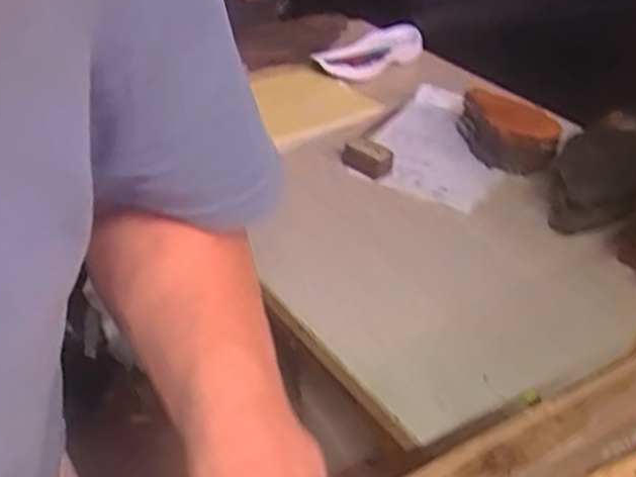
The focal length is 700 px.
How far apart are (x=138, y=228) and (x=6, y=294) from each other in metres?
0.112

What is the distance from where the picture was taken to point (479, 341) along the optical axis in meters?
0.750

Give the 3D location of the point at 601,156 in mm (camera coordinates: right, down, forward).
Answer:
(445, -130, 1138)

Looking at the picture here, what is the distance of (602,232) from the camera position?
3.002 ft

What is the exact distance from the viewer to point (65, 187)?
0.241 meters

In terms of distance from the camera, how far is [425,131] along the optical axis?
1140 mm

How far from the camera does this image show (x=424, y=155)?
106.2 cm

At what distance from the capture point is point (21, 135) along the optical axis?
213mm

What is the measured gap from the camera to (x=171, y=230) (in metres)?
0.339

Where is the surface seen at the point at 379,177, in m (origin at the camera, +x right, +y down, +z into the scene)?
(0.088, -0.088, 1.021)

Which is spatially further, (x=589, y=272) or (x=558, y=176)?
(x=558, y=176)

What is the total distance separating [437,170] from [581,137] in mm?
315

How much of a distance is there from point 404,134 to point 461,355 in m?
0.467

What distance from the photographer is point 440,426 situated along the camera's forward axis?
0.659 metres

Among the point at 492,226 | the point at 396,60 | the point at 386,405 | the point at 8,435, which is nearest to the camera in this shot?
the point at 8,435

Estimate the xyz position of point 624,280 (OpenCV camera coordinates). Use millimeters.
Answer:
(368, 50, 873)

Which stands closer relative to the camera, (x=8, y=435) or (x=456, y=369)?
(x=8, y=435)

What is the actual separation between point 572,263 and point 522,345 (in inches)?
7.70

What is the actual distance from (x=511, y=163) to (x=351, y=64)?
0.421m

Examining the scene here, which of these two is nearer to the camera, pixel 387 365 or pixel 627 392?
pixel 627 392

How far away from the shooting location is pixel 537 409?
414 mm

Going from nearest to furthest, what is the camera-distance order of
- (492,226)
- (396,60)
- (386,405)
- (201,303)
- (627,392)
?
(201,303) < (627,392) < (386,405) < (492,226) < (396,60)

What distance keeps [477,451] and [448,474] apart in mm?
24
